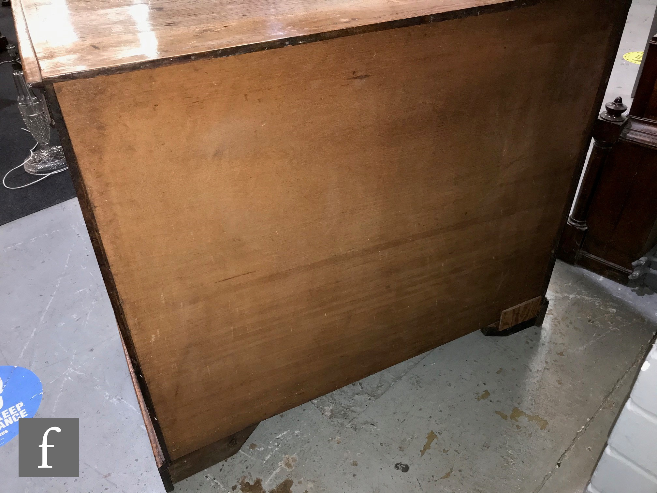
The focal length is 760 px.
In the real world, how long is the glass lamp base?
Options: 0.08 m | 0.15 m
Answer: 0.15 m
What is the direct line distance between the turned wooden column seen at column 591, row 177 and the glass lamp base seen at column 45, row 161?
Options: 3.11 m | 5.23 m | 1.85 m
Answer: 1.85 m
For the turned wooden column and the glass lamp base, whose distance to the camera is larger?
Options: the glass lamp base | the turned wooden column
Answer: the glass lamp base
